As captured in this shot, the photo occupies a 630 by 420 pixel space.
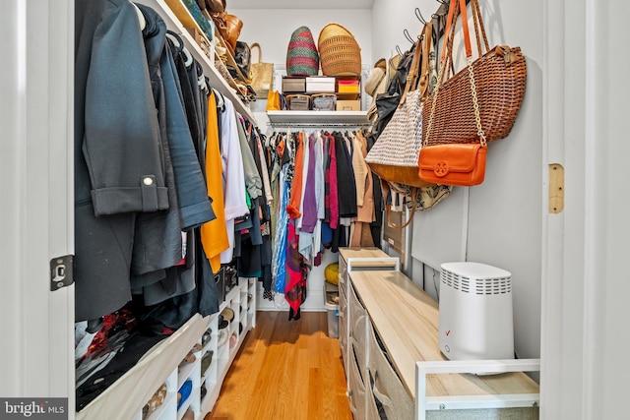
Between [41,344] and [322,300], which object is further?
[322,300]

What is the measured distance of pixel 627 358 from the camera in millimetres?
335

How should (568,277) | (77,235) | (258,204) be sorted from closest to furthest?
1. (568,277)
2. (77,235)
3. (258,204)

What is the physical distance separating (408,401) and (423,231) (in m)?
0.83

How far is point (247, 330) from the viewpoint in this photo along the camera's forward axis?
7.50 feet

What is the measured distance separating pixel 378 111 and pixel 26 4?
4.17 ft

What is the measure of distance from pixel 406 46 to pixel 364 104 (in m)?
1.05

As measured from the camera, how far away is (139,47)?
61cm

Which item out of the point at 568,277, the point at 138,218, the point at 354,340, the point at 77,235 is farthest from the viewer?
the point at 354,340

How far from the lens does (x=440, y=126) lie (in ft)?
2.82

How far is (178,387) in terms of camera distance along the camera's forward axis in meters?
1.09

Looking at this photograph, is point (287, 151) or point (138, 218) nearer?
point (138, 218)

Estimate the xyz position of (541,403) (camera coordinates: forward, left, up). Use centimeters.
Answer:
(44, -36, -31)

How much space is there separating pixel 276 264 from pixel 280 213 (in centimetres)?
42

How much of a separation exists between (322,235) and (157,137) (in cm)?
166

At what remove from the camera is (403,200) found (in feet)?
4.62

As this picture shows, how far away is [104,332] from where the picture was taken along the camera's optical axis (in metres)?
0.93

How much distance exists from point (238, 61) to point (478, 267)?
2.20 meters

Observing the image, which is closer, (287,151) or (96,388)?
(96,388)

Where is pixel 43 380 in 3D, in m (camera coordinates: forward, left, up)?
(0.45, 0.44, -0.28)

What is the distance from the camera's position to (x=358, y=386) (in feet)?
3.87

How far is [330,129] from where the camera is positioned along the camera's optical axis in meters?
2.68

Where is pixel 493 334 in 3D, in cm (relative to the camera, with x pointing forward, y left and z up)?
(61, -39, -27)
